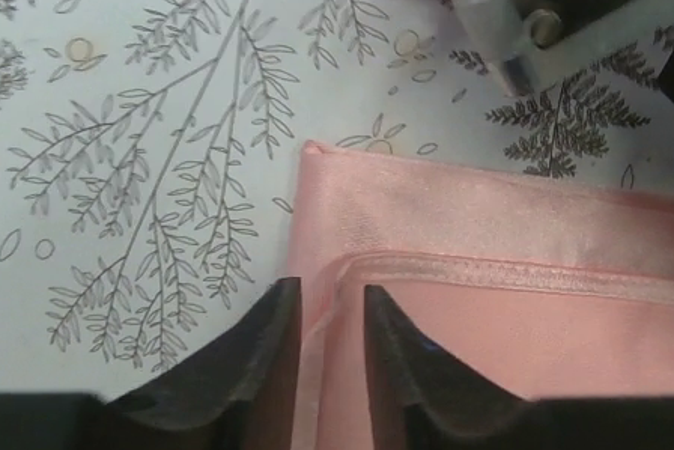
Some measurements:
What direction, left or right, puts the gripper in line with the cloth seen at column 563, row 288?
The answer is right.

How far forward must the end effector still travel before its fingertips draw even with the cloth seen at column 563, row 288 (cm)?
Around 1.5 cm to go.

